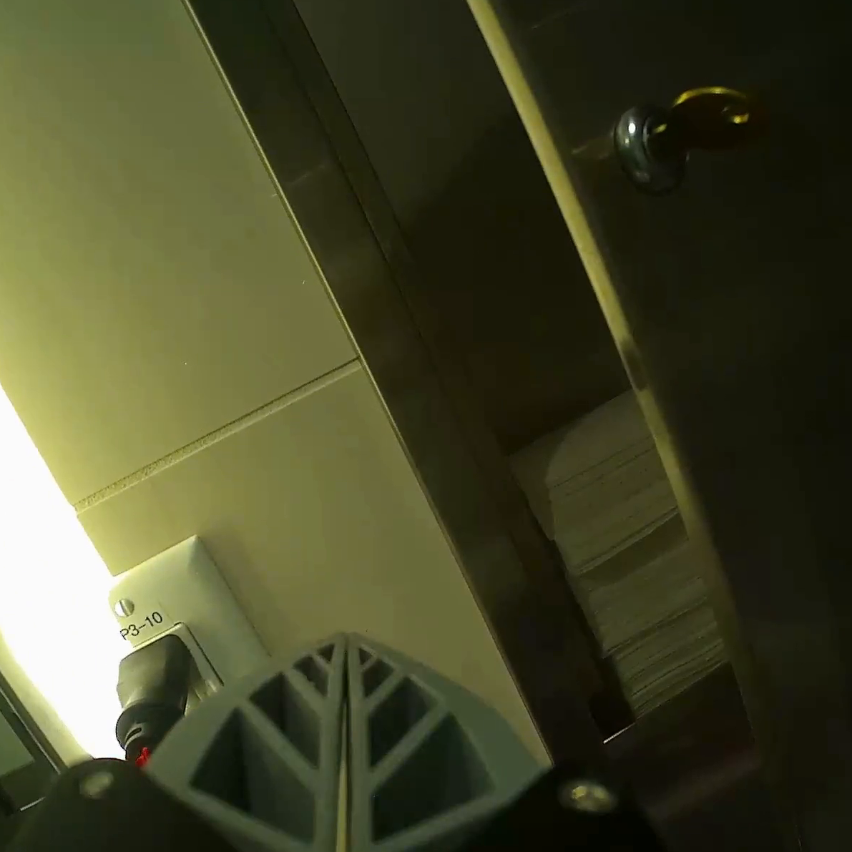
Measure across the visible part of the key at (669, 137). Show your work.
True span ≈ 2.9 cm
Opposite edges: (624, 167), (740, 91)
Span in the image = √((740 − 624)² + (167 − 91)²) = 139 px
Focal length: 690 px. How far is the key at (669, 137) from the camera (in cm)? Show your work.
Depth = focal length × true span ÷ span in the image = 690 × 2.9 ÷ 139 = 14.4 cm
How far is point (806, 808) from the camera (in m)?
0.20
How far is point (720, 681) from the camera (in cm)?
33.2
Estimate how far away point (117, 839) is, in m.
0.07
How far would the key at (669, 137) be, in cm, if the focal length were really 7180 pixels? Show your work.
Depth = focal length × true span ÷ span in the image = 7180 × 2.9 ÷ 139 = 149.8 cm
